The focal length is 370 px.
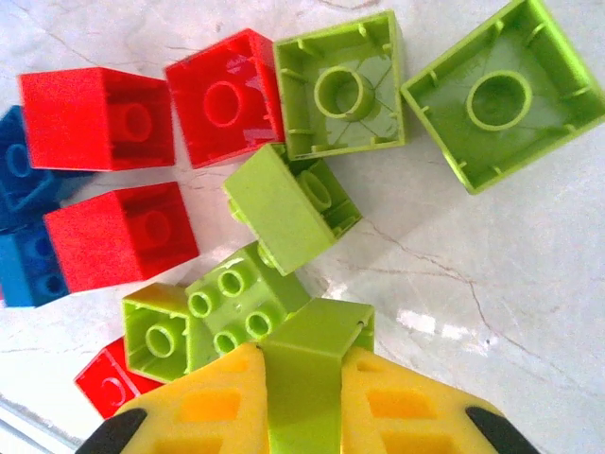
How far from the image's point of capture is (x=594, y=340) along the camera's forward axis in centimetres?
10.5

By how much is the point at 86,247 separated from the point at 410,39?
12.5cm

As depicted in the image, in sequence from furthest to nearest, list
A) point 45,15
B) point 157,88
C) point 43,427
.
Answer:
point 43,427 > point 45,15 > point 157,88

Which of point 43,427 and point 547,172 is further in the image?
point 43,427

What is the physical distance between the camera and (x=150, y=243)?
13.0 centimetres

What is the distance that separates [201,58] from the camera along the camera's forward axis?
106mm

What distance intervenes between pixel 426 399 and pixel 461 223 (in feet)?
0.200

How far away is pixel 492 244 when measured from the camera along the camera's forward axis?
0.110 metres

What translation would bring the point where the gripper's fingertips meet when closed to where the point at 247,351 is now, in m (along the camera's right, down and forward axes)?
(-0.013, -0.006, -0.007)

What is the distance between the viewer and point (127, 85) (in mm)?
122

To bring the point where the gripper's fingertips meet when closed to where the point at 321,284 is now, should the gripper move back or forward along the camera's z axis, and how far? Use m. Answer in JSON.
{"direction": "forward", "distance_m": 0.041}

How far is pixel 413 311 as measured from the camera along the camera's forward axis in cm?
12.3

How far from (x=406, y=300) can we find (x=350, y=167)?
0.156 feet

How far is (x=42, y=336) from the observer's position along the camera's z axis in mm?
204

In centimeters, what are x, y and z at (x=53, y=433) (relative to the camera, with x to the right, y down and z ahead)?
(-14.5, 12.1, 21.8)

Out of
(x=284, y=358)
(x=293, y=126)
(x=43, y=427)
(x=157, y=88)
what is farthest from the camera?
(x=43, y=427)

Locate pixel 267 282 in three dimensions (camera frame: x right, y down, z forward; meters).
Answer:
(-0.010, 0.017, 0.120)

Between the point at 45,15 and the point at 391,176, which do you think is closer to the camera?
the point at 391,176

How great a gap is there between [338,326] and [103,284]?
0.292ft

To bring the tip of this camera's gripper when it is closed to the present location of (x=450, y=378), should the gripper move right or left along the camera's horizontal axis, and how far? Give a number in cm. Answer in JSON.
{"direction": "right", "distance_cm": 4.9}

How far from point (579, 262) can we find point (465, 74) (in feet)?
0.200

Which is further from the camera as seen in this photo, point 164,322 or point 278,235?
point 164,322

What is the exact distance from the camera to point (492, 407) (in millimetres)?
63

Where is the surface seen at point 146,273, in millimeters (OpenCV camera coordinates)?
(-51, 15, 125)

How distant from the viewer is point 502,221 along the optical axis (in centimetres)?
10.8

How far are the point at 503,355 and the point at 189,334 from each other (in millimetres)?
104

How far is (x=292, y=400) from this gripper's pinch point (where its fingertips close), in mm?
12
